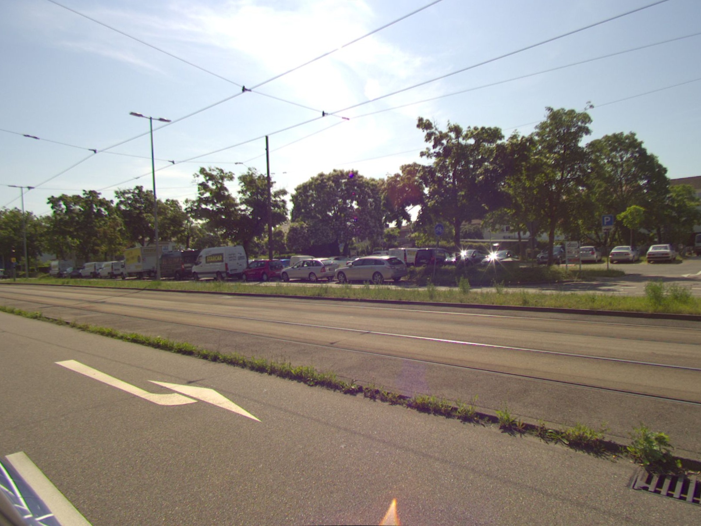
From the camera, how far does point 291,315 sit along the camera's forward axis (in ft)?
39.5

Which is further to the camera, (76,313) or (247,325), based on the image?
(76,313)

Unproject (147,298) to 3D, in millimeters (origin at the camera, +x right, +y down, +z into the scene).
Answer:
(-9484, 1624, 20536)

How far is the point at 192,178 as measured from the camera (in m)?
38.0

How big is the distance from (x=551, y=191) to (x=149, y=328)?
2355 cm

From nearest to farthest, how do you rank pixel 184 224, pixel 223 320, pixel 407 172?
pixel 223 320
pixel 407 172
pixel 184 224

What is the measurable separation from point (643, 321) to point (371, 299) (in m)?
7.44

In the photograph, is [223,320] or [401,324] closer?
[401,324]

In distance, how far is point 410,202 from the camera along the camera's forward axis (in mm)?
26176

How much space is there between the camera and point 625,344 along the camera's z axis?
6726mm

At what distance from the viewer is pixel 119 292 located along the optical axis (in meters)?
26.0

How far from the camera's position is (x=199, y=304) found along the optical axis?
16.5 metres

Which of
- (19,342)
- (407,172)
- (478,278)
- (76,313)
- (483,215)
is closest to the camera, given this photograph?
(19,342)

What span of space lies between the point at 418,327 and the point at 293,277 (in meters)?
20.4

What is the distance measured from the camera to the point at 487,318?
9.92m

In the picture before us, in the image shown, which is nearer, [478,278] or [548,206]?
[478,278]

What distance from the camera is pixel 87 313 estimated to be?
15.1 meters

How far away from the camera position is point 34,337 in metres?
10.1

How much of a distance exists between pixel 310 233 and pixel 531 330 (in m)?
50.9

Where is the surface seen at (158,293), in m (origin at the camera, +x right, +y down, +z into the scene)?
(-10.22, 1.59, 23.46)

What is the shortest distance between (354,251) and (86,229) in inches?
1587

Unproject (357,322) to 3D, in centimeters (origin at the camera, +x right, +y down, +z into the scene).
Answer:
(17, 134, 1017)

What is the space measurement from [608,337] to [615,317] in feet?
6.94
